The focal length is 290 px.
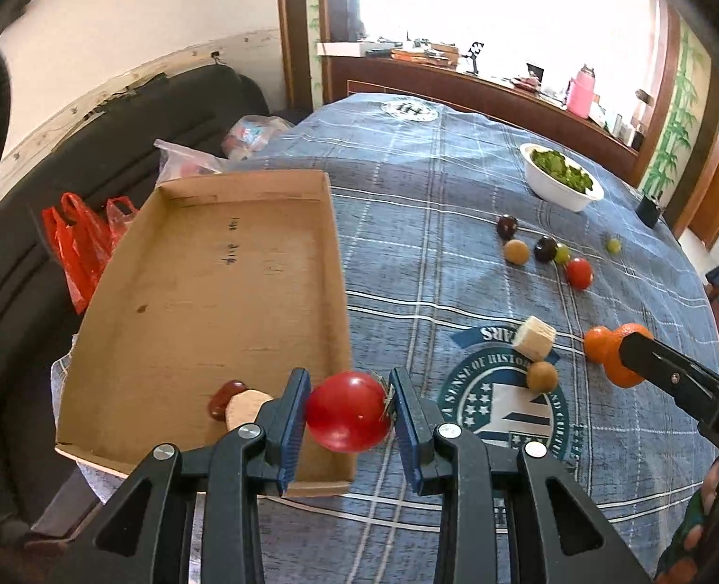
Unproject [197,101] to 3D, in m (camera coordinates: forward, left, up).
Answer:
(0.822, 0.615, 0.744)

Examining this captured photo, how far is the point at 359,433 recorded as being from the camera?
96 mm

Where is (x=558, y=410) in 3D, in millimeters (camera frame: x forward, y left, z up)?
(180, -161, -93)

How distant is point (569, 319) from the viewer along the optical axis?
23.4 centimetres

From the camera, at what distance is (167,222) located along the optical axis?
27.9 centimetres

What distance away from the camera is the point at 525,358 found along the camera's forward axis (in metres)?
0.21

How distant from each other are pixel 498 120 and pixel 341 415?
94.1 centimetres

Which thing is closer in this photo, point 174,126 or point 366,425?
point 366,425

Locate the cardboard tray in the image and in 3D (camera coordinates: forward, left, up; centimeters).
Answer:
(211, 293), at (22.7, 12.5, -0.1)

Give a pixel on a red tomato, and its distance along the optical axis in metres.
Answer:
[347, 411], 0.097 metres

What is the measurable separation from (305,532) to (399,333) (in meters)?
0.16

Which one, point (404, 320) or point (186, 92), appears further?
point (186, 92)

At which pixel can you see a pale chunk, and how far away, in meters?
(247,407), 0.146 meters

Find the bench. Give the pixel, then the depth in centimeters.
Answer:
(410,236), 29.5 centimeters

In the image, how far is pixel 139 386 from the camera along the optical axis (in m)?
0.17

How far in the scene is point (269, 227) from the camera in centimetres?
28.6

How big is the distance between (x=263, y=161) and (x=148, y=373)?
32.0 centimetres

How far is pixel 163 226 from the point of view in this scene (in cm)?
27.5

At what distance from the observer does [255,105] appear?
103.0 centimetres

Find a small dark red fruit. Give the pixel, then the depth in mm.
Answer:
(226,397), 157 mm

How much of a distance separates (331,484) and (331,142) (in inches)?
17.94
